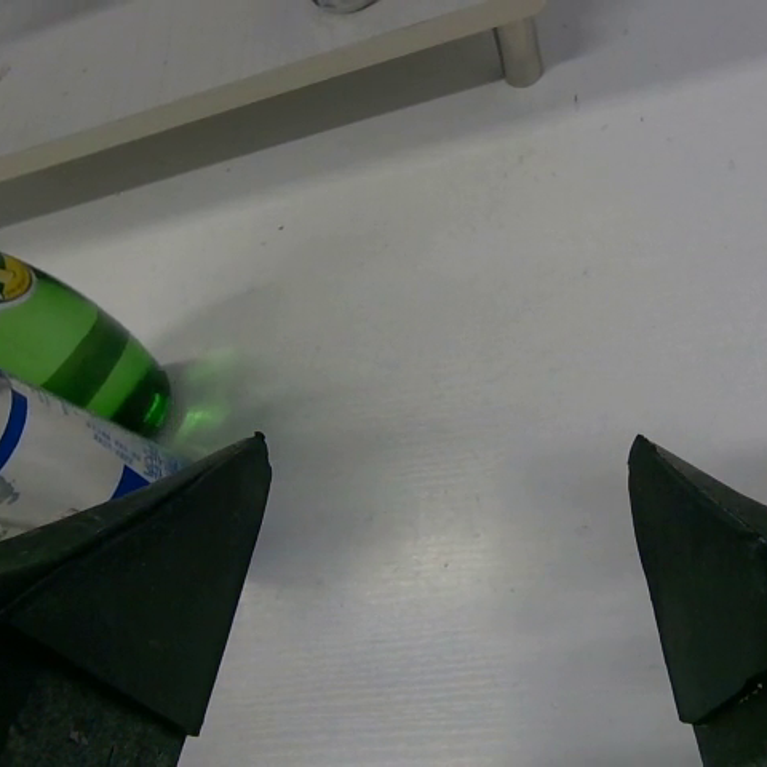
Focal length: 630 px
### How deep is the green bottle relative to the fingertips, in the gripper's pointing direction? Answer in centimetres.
9.8 cm

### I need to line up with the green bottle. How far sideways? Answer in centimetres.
left by 18.1 cm

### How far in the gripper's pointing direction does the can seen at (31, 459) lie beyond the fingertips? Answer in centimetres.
3.7 cm

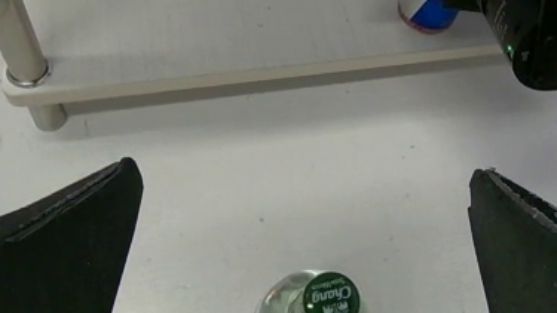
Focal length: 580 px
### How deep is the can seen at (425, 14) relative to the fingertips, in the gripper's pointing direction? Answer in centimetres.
28.8 cm

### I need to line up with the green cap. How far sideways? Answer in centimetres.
right by 0.8 cm

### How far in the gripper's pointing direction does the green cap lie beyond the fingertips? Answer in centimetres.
2.2 cm

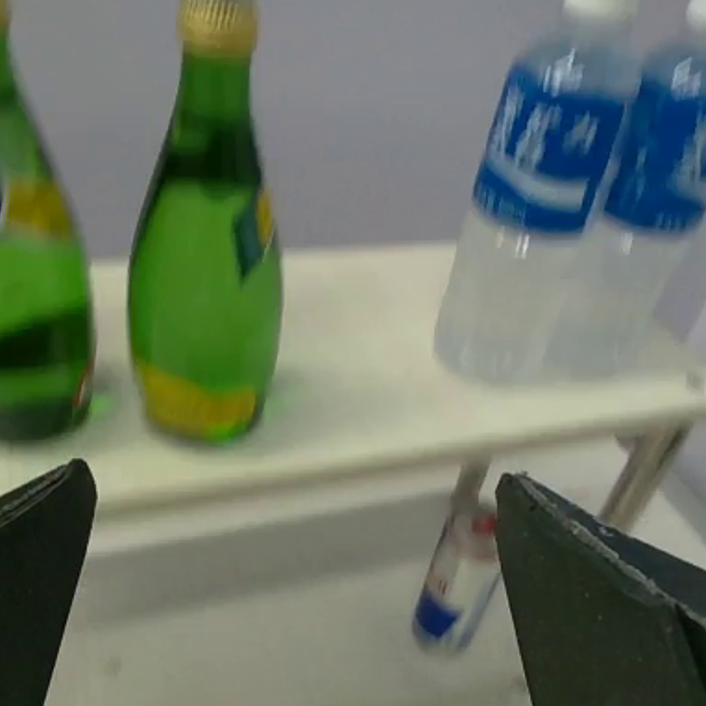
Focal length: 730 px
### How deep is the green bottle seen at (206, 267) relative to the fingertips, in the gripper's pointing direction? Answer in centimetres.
13.9 cm

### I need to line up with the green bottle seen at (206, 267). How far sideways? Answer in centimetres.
left by 4.1 cm

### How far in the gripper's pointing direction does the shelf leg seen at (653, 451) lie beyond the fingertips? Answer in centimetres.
19.2 cm

